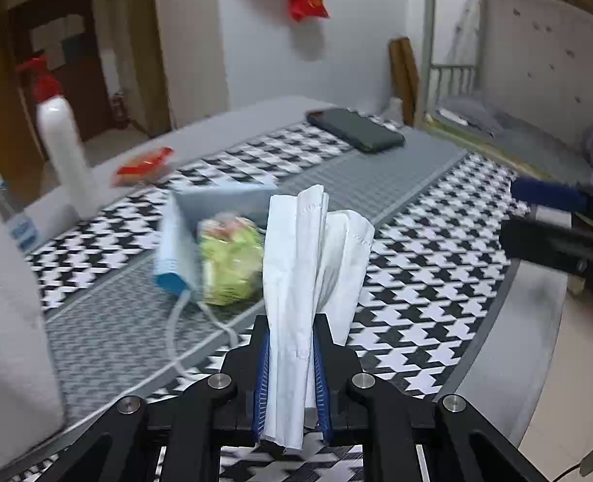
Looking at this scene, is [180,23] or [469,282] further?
[180,23]

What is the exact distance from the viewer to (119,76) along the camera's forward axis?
2.62 metres

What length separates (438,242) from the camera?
241mm

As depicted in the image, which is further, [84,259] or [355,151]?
[355,151]

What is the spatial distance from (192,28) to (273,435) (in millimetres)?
1678

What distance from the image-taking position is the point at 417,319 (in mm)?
185

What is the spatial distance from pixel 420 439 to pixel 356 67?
204.6 cm

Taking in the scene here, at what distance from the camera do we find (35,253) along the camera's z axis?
0.808 feet

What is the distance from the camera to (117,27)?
6.641 feet

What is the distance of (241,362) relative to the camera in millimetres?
91

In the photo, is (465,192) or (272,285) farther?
(465,192)

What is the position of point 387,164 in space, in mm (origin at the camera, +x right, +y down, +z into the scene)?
(112, -95, 350)

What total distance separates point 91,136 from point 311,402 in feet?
12.98

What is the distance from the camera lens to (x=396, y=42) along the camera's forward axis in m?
1.79

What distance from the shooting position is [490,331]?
172 millimetres

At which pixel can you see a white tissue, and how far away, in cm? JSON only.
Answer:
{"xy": [312, 277], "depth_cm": 12.5}

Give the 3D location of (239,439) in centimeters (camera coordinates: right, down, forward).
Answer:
(-1.5, 5.2, 6.5)

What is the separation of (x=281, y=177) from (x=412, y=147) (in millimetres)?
204
